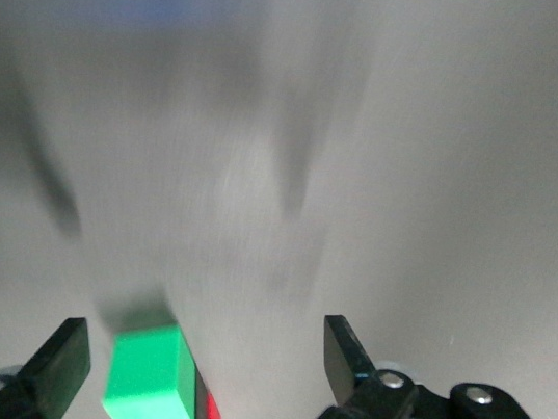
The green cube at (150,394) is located 40 mm from the end effector's fingertips.
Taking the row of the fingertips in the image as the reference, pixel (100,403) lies below it.
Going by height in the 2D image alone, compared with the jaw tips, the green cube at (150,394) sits lower.
